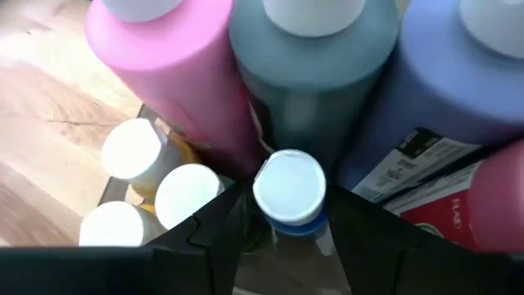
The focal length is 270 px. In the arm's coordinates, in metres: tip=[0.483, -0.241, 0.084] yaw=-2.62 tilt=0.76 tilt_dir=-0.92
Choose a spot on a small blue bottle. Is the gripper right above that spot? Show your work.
Small blue bottle: pixel (288, 190)
Spot straight below the gripper: (289, 194)
Gap right in the picture ~ 0.000 m
Gap up in the picture ~ -0.004 m
Picture right, in the arm's axes = (cos(yaw), sin(yaw)) = (cos(-2.62), sin(-2.62)) = (-0.867, -0.498)
Picture up, in the arm's axes = (-sin(yaw), cos(yaw)) = (0.498, -0.867)
Move = gap right * picture right + gap up * picture up = 0.000 * (-0.867, -0.498) + (-0.004) * (0.498, -0.867) = (-0.002, 0.003) m
New position = tip + move = (0.483, -0.241) + (-0.002, 0.003) = (0.481, -0.238) m
Length of the move = sqrt((-0.002)**2 + 0.003**2) = 0.004 m
Lined up (within 0.02 m)? 0.004 < 0.02, so yes
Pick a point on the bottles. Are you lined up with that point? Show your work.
Bottles: pixel (311, 74)
Spot straight below the gripper: (289, 194)
Gap right in the picture ~ 0.009 m
Gap up in the picture ~ 0.021 m
Picture right, in the arm's axes = (cos(yaw), sin(yaw)) = (cos(-2.62), sin(-2.62)) = (-0.867, -0.498)
Picture up, in the arm's axes = (-sin(yaw), cos(yaw)) = (0.498, -0.867)
Move = gap right * picture right + gap up * picture up = 0.009 * (-0.867, -0.498) + 0.021 * (0.498, -0.867) = (0.003, -0.023) m
New position = tip + move = (0.483, -0.241) + (0.003, -0.023) = (0.486, -0.264) m
Length of the move = sqrt(0.003**2 + (-0.023)**2) = 0.023 m
Lined up (within 0.02 m)? 0.023 >= 0.02, so no
